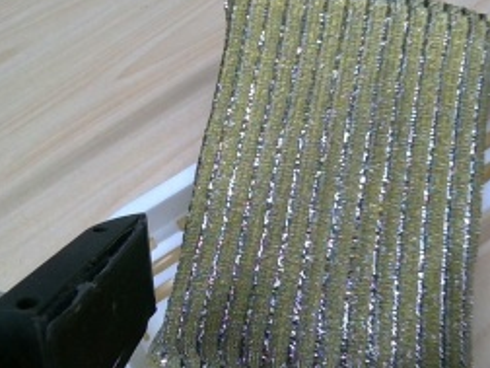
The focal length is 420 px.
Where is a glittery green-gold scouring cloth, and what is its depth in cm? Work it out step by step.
Pixel: (317, 316)
Endpoints: (195, 188), (478, 208)
Size in the image = √((478 - 195)² + (208 - 188)²) = 284 px
Real size ≈ 8.3 cm
Depth = focal length × real size / size in the image = 420 × 8.3 / 284 = 12.3 cm
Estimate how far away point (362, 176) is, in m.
0.123
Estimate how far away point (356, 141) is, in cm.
12.5
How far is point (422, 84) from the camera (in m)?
0.127
